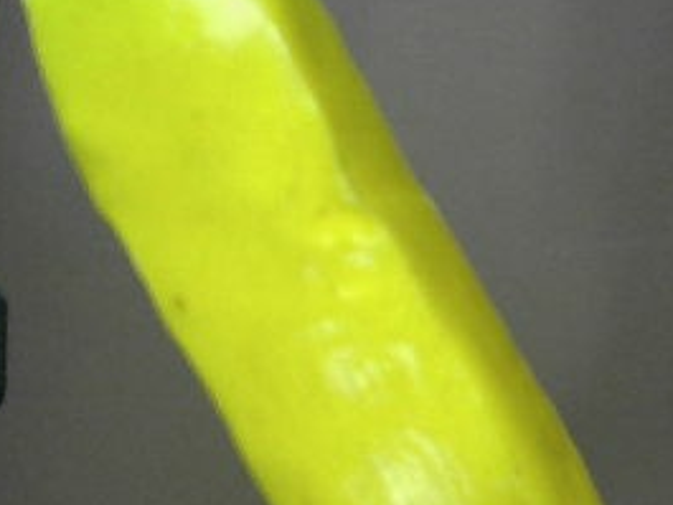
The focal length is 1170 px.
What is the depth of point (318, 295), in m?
0.133
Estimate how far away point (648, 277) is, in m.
0.335
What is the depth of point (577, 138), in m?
0.353
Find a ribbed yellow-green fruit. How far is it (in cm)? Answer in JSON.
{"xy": [417, 465], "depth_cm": 12.6}
